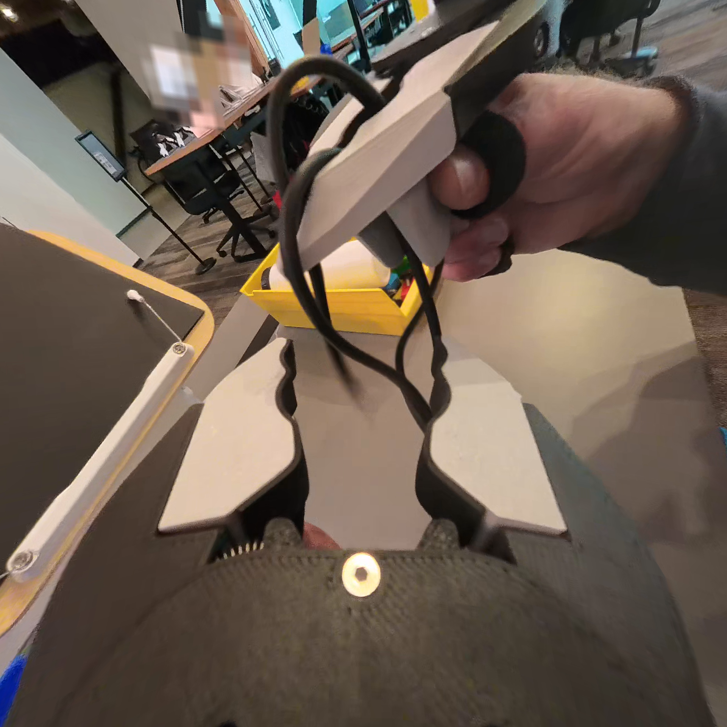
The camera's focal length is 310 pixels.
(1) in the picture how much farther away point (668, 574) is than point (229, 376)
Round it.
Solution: 11 cm.
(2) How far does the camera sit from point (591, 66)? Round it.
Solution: 179 cm.
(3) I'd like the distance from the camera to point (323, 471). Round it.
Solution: 36 cm.
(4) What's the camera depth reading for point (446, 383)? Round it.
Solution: 10 cm.
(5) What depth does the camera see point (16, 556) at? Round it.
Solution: 21 cm.
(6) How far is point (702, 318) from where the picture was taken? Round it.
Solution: 94 cm.
